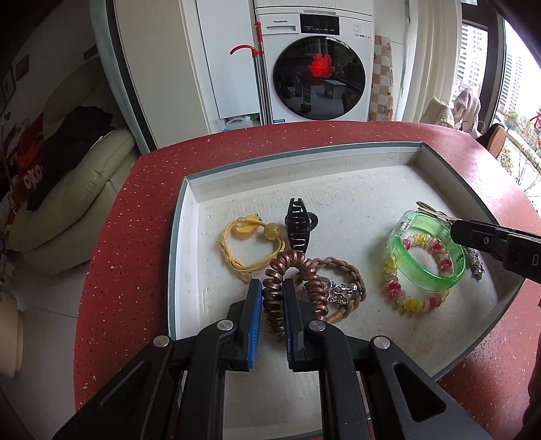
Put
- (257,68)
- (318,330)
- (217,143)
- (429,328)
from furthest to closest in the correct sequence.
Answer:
1. (257,68)
2. (217,143)
3. (429,328)
4. (318,330)

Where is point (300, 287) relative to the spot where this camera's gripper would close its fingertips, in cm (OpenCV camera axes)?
(1.9, 0.4, 0.9)

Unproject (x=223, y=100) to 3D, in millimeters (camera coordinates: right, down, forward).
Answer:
(-259, -690, 924)

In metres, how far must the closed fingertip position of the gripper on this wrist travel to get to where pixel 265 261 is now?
0.026

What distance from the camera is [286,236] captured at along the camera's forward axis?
161mm

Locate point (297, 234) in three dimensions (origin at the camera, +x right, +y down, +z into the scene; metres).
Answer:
(0.018, 0.002, 0.151)

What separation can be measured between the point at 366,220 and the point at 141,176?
0.311 meters

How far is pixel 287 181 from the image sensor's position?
0.690 feet

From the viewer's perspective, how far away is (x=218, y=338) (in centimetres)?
7.0

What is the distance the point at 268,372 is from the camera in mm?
108

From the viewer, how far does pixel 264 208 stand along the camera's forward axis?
0.191 metres

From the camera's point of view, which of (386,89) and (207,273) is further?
(386,89)

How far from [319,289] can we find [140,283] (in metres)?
0.154

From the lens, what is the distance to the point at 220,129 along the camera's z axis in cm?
100.0

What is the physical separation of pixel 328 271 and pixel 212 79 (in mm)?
1095

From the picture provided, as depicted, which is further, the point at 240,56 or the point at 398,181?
the point at 240,56

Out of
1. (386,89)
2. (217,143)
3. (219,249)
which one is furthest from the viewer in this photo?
(386,89)

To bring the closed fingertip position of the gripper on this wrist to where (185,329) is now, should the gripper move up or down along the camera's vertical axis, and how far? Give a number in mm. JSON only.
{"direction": "down", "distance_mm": 26}

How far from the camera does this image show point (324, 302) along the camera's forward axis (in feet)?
0.389

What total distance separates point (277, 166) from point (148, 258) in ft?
0.506

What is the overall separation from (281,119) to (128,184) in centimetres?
95.7

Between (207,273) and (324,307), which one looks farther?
(207,273)

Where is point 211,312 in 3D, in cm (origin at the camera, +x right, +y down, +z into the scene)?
(-4.3, 5.7, 13.6)

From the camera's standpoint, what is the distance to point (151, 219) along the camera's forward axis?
208 millimetres

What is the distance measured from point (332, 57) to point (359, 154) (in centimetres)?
96.2

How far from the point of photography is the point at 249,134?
299mm

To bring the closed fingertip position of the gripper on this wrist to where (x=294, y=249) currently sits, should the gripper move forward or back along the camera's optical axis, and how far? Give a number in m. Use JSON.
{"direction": "forward", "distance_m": 0.022}
